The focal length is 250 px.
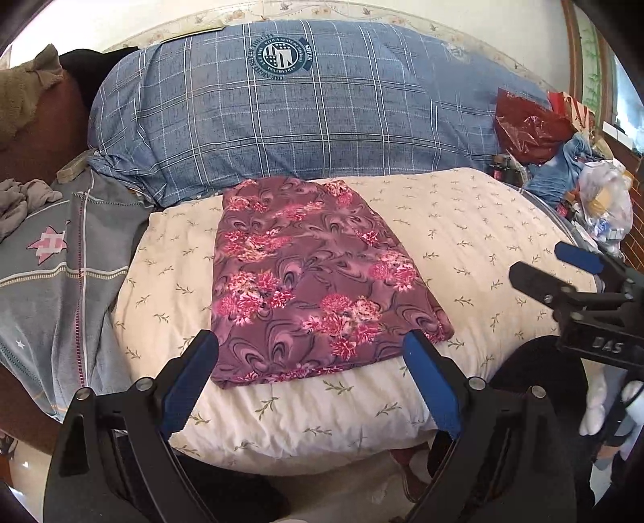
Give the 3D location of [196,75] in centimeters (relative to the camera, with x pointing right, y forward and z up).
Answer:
(-29.1, 41.9, 46.9)

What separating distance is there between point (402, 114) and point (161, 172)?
2.098ft

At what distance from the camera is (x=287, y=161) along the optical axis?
1.813 feet

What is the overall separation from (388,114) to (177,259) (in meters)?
0.60

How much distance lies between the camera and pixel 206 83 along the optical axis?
0.43 m

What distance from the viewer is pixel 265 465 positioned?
0.18 m

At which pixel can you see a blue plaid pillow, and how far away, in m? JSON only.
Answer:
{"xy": [302, 117], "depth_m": 0.519}

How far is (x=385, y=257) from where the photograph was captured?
266mm

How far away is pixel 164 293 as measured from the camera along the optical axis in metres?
0.27

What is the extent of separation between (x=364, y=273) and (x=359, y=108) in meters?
0.50

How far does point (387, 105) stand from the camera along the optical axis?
0.54m

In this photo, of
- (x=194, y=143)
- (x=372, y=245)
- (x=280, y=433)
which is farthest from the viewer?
(x=194, y=143)

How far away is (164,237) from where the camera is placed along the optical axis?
35.6 centimetres

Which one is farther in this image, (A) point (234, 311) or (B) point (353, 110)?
(B) point (353, 110)

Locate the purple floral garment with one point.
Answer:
(310, 277)

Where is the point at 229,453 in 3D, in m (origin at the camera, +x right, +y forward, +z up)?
(-0.079, 0.170, -0.172)

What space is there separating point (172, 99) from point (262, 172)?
0.32m

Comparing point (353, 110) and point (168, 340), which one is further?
point (353, 110)

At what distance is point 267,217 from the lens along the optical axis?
314mm
